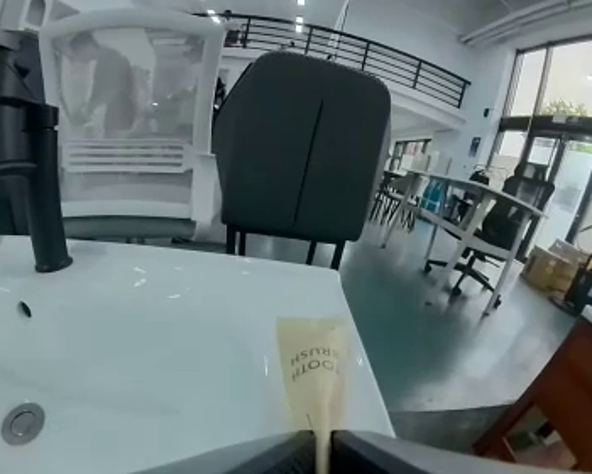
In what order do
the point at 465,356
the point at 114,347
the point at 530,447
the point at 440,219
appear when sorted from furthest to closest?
the point at 440,219 → the point at 465,356 → the point at 530,447 → the point at 114,347

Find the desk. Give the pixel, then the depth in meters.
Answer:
(158,293), 0.219 meters

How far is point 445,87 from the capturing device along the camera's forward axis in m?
4.84

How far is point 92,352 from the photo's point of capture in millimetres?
140

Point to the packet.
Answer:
(312, 368)

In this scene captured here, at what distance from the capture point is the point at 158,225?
617 mm

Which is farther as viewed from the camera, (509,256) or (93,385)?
(509,256)

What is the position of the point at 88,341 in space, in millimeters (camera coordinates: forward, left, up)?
(149, 154, -67)

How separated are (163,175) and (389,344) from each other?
3.344 ft

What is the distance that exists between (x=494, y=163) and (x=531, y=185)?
3.60m

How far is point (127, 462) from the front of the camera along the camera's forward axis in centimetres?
8.3

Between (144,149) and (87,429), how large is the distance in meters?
0.67

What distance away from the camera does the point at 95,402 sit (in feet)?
0.35

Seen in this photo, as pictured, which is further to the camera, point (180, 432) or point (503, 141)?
point (503, 141)

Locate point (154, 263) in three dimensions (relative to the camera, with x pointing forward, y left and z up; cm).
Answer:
(26.9, 15.8, -2.4)

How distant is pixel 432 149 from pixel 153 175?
6.49 m

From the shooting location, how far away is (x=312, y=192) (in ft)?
2.05

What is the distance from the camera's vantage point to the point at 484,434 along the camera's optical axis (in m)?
0.64

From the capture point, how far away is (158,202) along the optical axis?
0.62 meters
